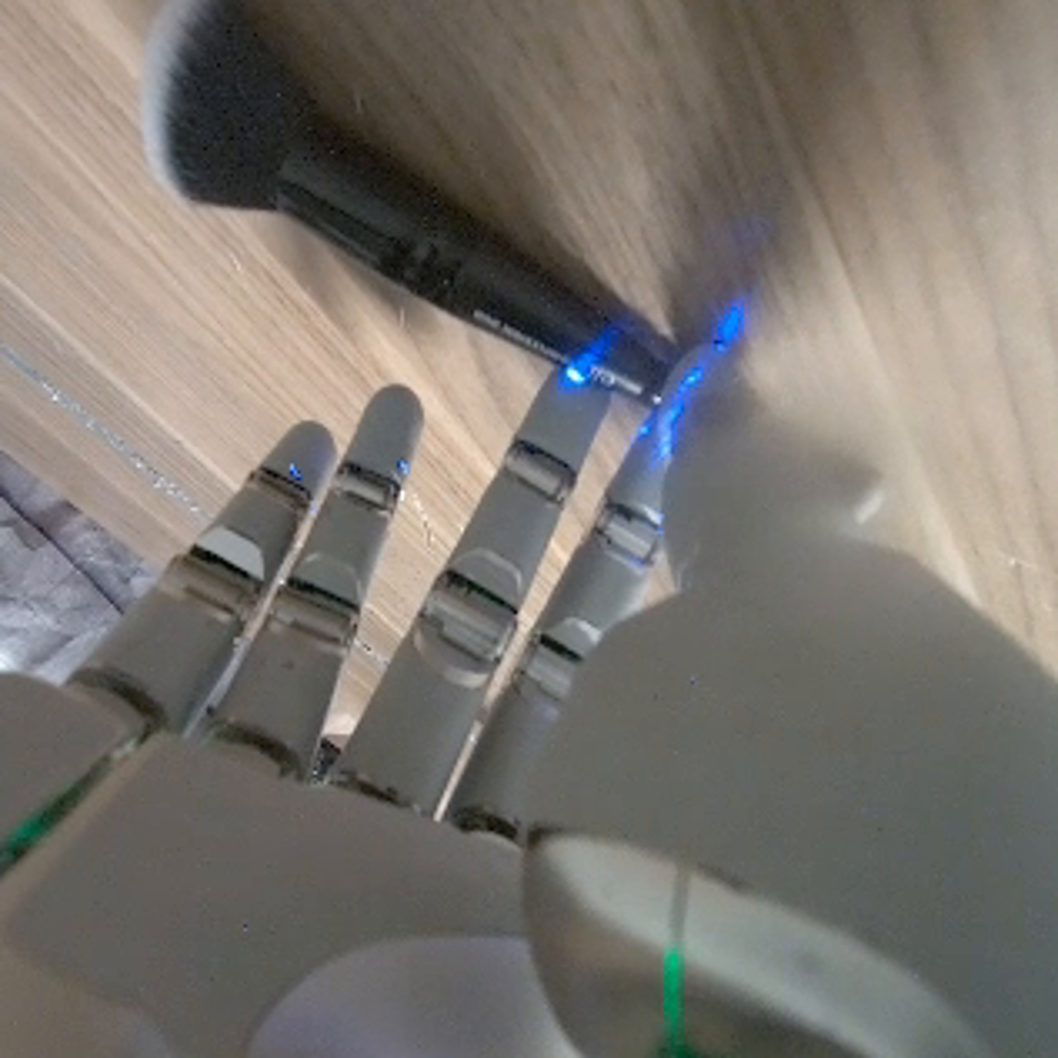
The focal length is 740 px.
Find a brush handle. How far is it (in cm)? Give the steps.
Position in the image: (348, 191)
Opposite edges: (288, 157), (658, 389)
Apparent span = sqrt((658 - 288)^2 + (389 - 157)^2) = 437 px
Actual span: about 7.9 cm
Depth = focal length * actual span / apparent span = 740 * 7.9 / 437 = 13.4 cm
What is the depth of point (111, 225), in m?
0.211
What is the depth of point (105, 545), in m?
0.643
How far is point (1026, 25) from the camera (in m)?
0.078
